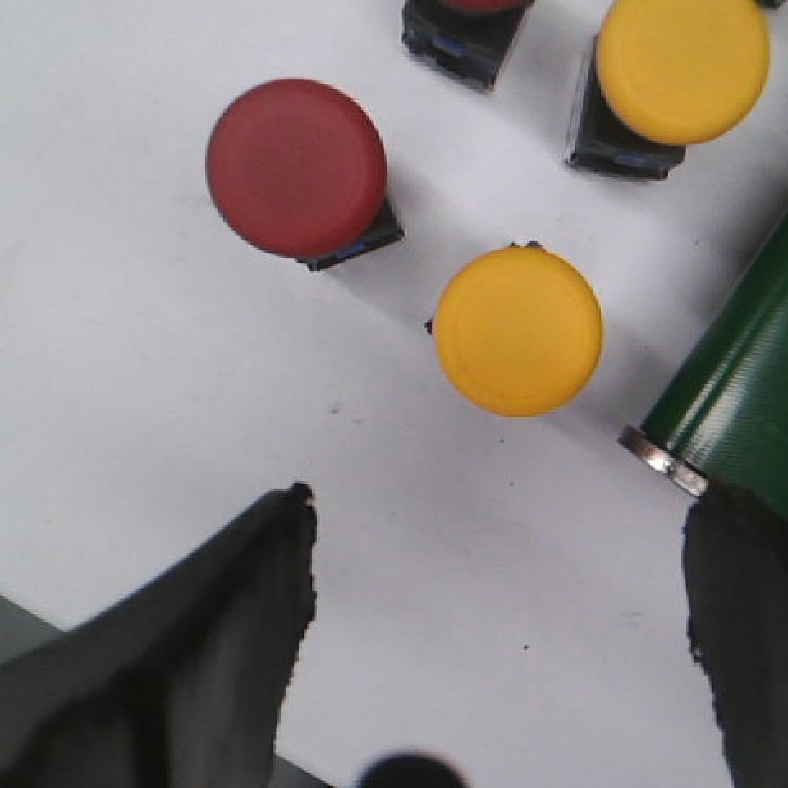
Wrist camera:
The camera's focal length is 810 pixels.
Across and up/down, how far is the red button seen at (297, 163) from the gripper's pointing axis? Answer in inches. 1.7 in left and 2.0 in up
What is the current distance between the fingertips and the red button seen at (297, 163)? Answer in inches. around 4.1 in
